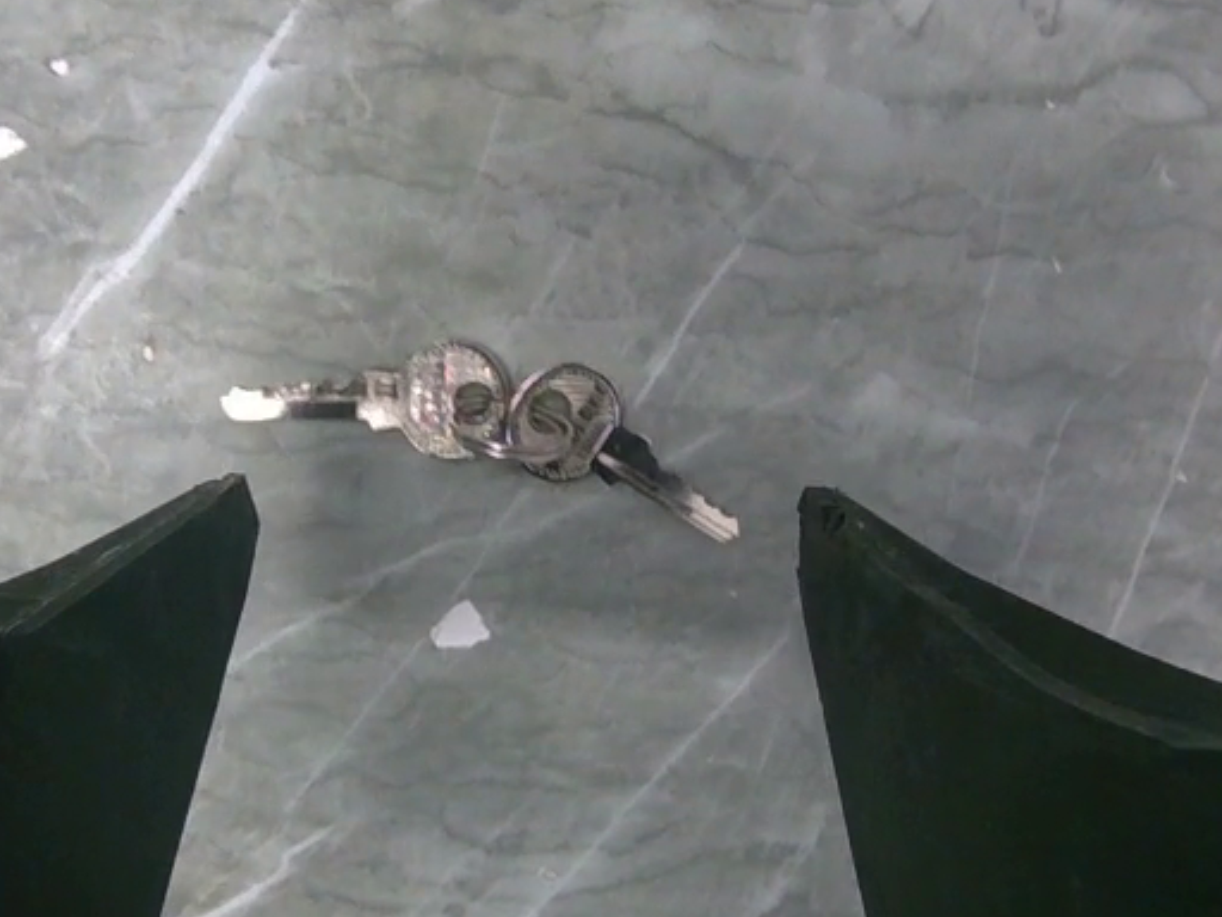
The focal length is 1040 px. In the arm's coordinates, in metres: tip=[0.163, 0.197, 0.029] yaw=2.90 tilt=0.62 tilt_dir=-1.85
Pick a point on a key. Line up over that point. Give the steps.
Key: at (564, 419)
Spot straight below the gripper: (520, 456)
Error right in the image ≈ 0.008 m
Error up in the image ≈ 0.007 m
Image right, in the arm's axes = (cos(yaw), sin(yaw)) = (cos(2.90), sin(2.90)) = (-0.971, 0.239)
Image up, in the arm's axes = (-sin(yaw), cos(yaw)) = (-0.239, -0.971)
Move = error right × image right + error up × image up = 0.008 × (-0.971, 0.239) + 0.007 × (-0.239, -0.971) = (-0.009, -0.005) m
New position = tip + move = (0.163, 0.197) + (-0.009, -0.005) = (0.154, 0.192) m
Length of the move = √((-0.009)² + (-0.005)²) = 0.010 m
Lined up before moving (within 0.02 m)? 0.010 < 0.02, so yes
